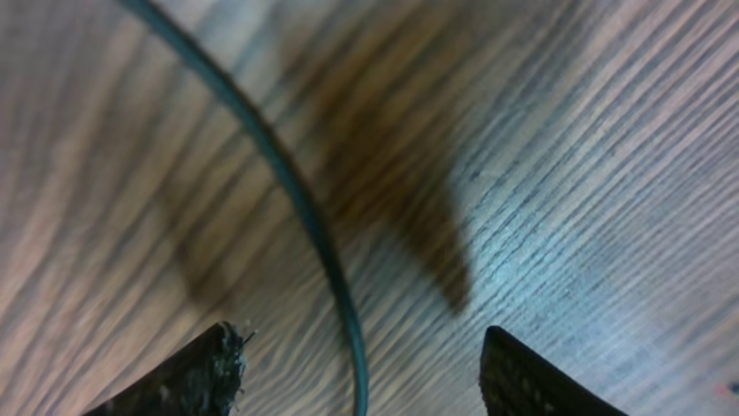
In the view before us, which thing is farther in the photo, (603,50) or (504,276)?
(504,276)

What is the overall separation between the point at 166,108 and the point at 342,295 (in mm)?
64

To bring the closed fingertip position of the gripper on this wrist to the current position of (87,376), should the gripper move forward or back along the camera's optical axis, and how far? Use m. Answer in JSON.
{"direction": "forward", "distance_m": 0.021}

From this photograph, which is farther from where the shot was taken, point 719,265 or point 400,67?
point 719,265

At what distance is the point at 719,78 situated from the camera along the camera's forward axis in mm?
81

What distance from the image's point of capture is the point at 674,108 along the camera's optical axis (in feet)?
0.275

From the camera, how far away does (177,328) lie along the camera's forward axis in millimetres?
109

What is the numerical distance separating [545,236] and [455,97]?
4.4cm

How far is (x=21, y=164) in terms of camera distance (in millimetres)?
88

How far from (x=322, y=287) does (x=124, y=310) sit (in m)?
0.058

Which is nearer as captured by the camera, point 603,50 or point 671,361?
point 603,50

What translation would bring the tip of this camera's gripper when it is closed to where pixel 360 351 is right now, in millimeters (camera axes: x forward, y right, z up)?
(18, -1, -9)

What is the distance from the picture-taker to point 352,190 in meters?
0.091

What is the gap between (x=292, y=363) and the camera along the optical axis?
11.4 centimetres

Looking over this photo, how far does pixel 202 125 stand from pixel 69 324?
0.075 m

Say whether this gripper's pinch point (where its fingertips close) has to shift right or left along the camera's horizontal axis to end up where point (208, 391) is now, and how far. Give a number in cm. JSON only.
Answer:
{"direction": "left", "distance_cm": 3.3}

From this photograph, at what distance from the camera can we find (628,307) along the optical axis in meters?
0.107

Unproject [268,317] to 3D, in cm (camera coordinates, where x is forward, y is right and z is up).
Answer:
(10.7, -2.8, -3.2)

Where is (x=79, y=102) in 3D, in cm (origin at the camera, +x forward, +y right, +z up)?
(8.2, -6.4, 2.3)

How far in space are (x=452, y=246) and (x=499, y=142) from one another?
0.029m

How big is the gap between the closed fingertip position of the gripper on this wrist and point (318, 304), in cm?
1.8

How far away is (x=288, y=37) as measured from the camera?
7.7 centimetres

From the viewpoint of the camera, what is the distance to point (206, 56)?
0.079 metres

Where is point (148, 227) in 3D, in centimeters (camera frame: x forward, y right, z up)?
(9.5, -5.6, -0.5)

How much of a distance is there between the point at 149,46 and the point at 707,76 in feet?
0.394
